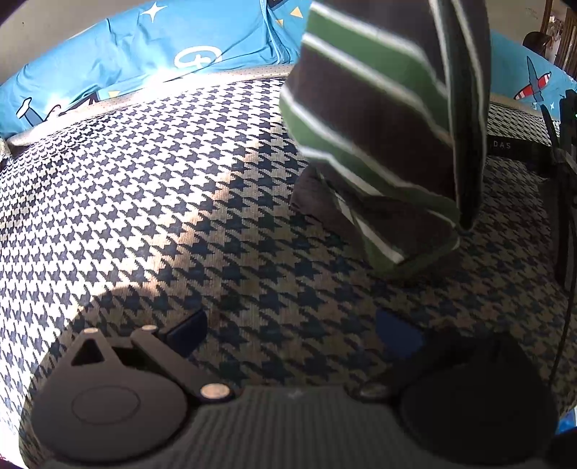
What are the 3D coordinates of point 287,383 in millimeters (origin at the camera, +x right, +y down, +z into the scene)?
(-3, 70, 127)

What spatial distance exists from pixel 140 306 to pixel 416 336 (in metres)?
0.157

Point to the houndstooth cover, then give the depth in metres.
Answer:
[162,201], 0.204 metres

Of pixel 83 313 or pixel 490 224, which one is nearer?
pixel 83 313

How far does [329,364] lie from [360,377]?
18 mm

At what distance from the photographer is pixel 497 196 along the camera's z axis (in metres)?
0.206

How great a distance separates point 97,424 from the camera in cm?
3.7

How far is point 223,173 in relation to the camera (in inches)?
8.67

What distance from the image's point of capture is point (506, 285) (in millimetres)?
154

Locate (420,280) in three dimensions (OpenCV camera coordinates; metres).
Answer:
(0.082, 0.021, 0.160)

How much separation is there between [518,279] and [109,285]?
1.014ft

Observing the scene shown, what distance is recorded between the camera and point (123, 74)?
0.319m

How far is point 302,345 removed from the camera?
138 millimetres

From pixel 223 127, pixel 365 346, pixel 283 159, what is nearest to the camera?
pixel 365 346

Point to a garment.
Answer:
(375, 119)

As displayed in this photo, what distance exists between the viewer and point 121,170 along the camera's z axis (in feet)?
0.764

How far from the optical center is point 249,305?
153mm

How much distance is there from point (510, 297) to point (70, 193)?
427 millimetres

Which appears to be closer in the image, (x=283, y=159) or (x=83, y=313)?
(x=83, y=313)
